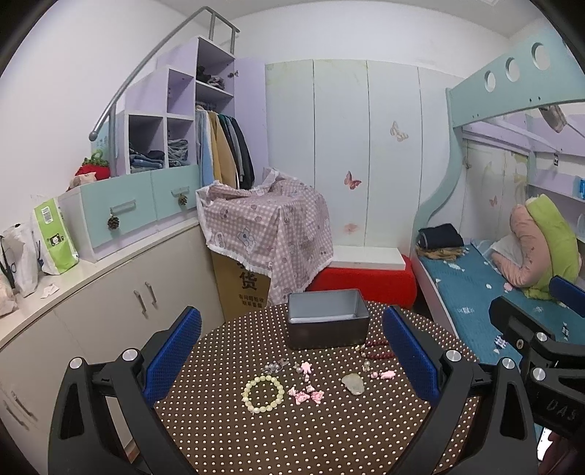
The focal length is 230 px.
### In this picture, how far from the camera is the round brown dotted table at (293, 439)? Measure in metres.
I'd say 0.22 metres.

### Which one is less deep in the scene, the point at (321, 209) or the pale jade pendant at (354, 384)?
The pale jade pendant at (354, 384) is in front.

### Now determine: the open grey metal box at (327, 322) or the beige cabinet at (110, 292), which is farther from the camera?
The farther one is the beige cabinet.

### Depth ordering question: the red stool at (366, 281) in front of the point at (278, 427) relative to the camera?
no

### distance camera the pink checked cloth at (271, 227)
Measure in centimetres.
Roughly 100 centimetres.

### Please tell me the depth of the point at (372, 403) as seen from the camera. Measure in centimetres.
Close to 26 centimetres.

